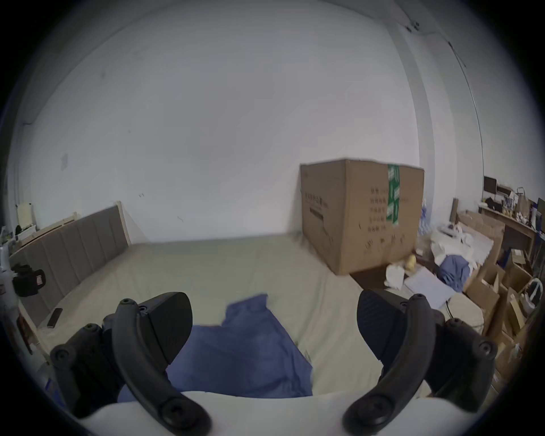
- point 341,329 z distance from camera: 38.2 centimetres
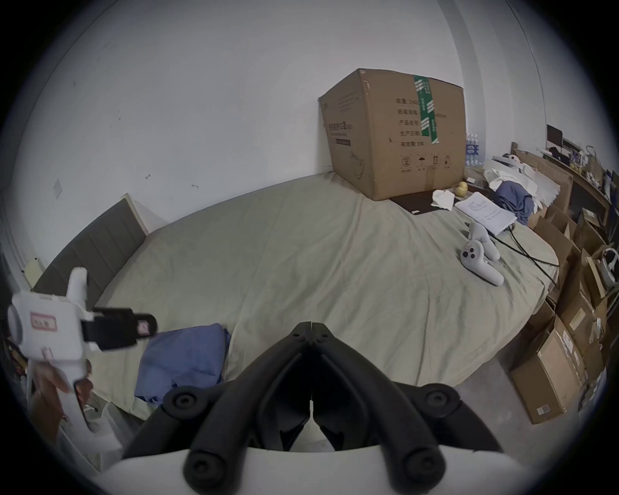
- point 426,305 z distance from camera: 28.5 centimetres
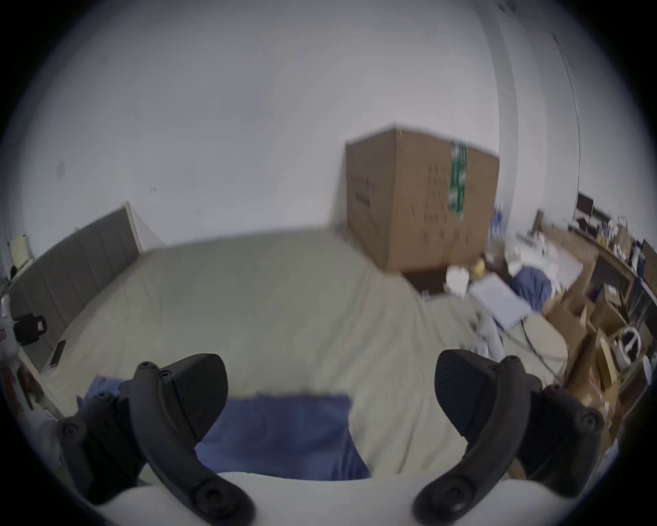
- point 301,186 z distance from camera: 107.3 centimetres
